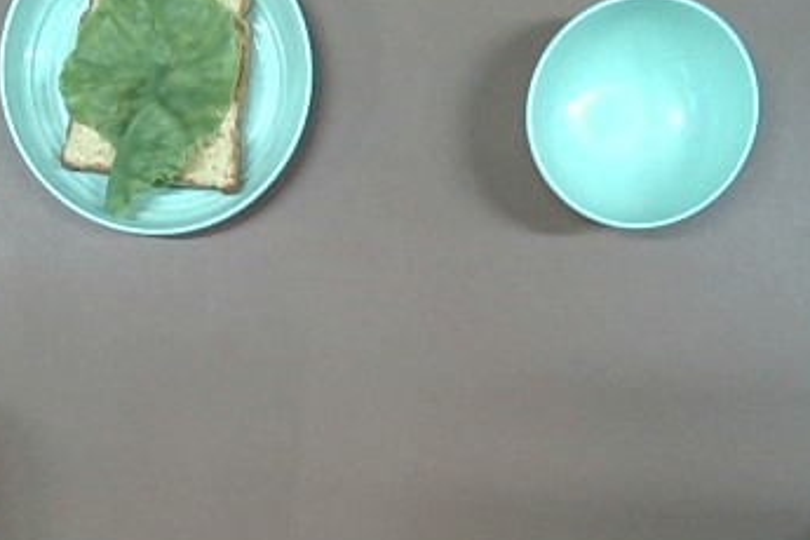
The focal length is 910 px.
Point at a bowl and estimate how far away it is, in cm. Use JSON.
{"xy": [642, 111], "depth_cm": 57.5}
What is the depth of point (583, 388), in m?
0.612
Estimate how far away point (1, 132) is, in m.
0.605
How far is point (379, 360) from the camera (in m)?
0.616
